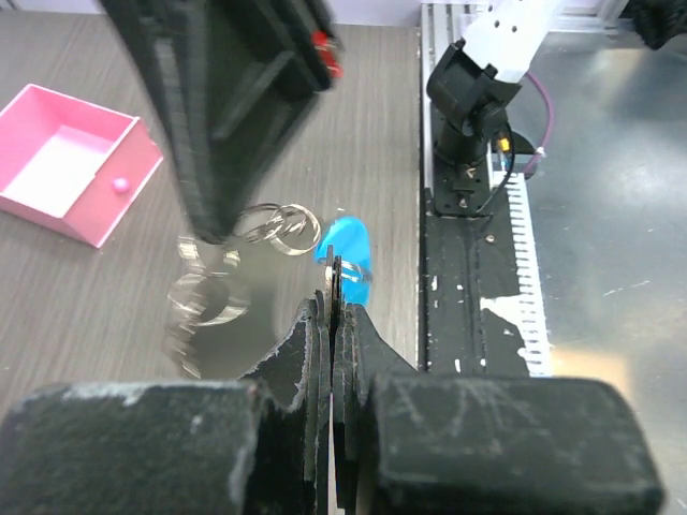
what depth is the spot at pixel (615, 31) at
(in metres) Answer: It's roughly 0.649 metres from the lens.
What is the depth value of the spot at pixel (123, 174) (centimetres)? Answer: Approximately 50.2 centimetres.
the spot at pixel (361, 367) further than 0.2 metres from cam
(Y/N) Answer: N
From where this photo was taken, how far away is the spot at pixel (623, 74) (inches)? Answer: The depth is 24.0 inches.
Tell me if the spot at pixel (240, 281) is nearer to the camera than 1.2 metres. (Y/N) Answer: Y
